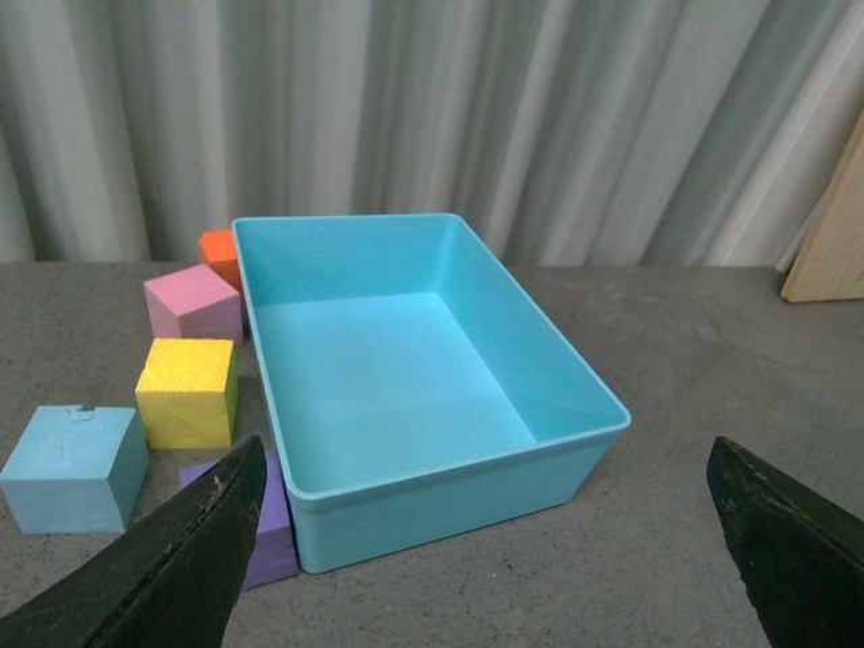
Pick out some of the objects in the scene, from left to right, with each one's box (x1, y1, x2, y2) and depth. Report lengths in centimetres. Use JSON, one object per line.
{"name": "light blue block", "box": [0, 405, 148, 533], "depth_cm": 32.7}
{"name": "yellow block", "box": [135, 339, 238, 448], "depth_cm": 38.3}
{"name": "pink block", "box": [144, 265, 243, 344], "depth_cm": 45.9}
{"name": "orange block", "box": [198, 230, 246, 308], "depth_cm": 54.2}
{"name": "blue plastic bin", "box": [232, 215, 630, 572], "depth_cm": 50.8}
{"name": "wooden board", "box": [782, 113, 864, 302], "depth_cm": 80.4}

